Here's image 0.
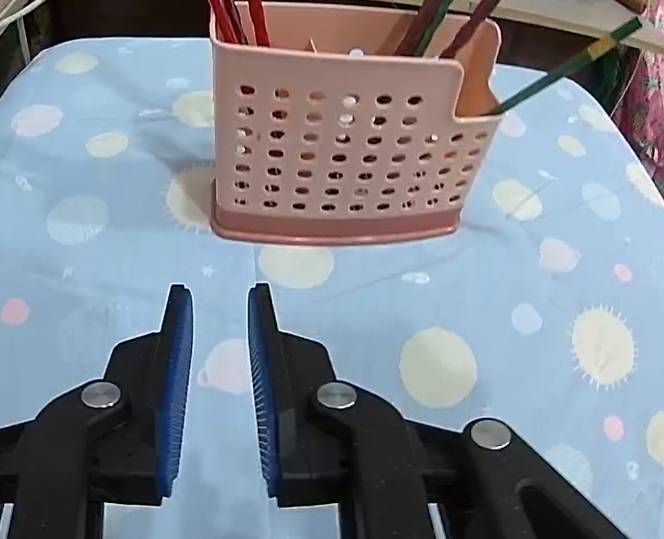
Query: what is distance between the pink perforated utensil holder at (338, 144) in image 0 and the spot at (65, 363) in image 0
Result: 205 mm
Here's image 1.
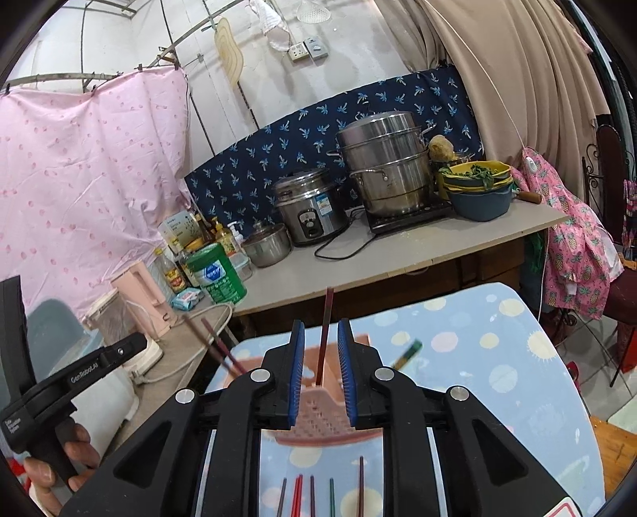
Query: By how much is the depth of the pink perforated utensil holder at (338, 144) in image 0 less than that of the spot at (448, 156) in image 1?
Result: 444 mm
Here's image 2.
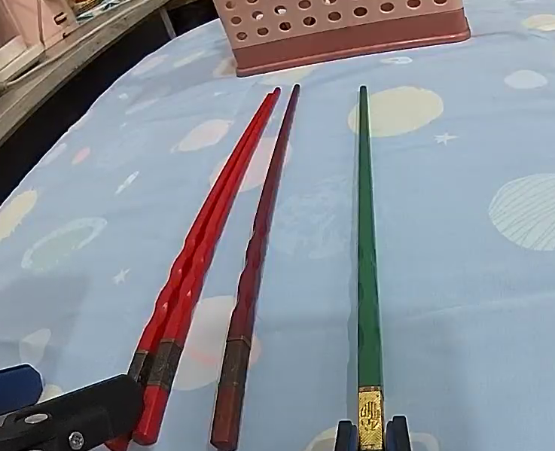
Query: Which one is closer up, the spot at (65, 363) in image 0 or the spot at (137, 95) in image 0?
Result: the spot at (65, 363) in image 0
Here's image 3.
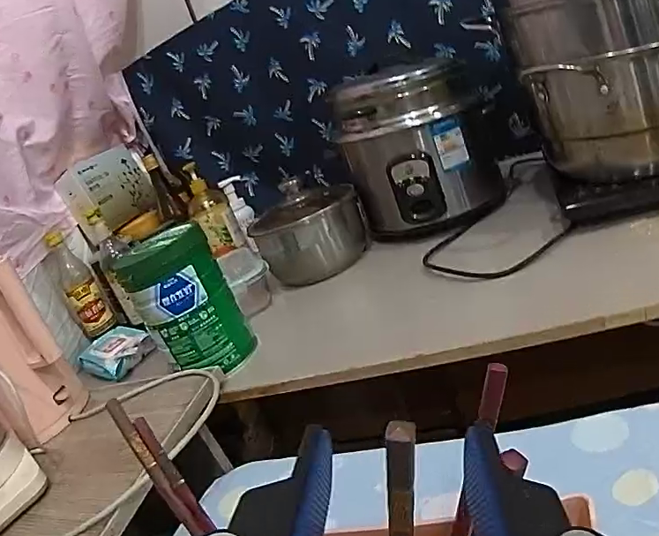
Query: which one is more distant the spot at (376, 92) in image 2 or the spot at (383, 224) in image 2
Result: the spot at (376, 92) in image 2
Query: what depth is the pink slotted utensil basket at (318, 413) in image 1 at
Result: 247 mm
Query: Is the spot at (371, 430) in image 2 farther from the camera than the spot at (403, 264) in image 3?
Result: no
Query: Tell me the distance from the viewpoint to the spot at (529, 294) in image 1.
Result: 701 mm
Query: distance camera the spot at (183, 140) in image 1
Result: 1032 mm
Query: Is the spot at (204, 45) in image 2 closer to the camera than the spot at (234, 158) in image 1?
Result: yes
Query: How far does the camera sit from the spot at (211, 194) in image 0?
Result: 358 mm
